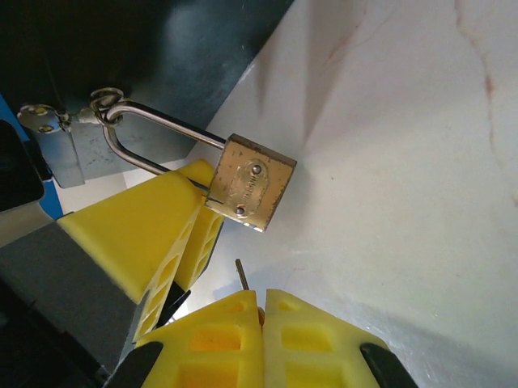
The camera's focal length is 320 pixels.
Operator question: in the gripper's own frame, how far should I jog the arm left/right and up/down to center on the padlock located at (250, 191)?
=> Shift 0.4 cm to the left and 2.3 cm up.
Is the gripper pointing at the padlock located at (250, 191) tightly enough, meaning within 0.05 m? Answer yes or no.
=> Yes
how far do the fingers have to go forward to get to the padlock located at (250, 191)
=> 3.1 cm more.
